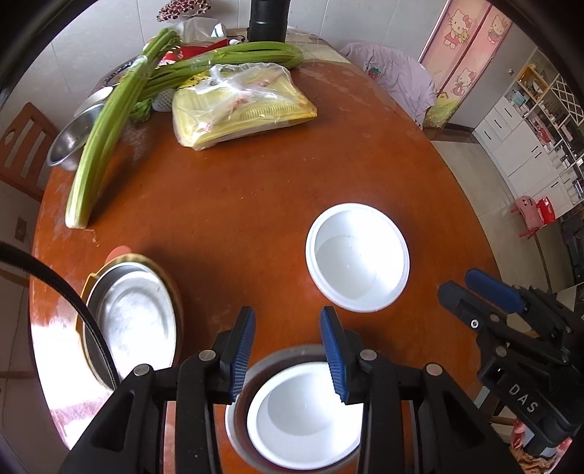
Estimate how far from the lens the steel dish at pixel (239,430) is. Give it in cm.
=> 15.0 cm or so.
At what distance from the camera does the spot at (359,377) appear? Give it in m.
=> Looks like 0.070 m.
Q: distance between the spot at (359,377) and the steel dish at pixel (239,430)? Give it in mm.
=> Straight line: 153 mm.
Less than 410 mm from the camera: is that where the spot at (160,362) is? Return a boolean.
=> true
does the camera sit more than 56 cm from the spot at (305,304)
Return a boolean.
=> false
